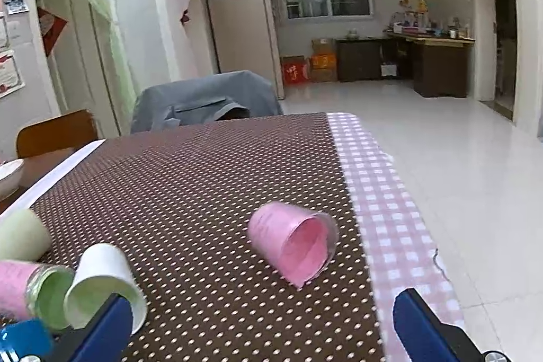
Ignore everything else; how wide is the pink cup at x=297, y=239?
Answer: Approx. 85 mm
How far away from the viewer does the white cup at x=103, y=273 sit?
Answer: Approx. 259 mm
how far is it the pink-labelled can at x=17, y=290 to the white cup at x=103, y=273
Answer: Approx. 106 mm
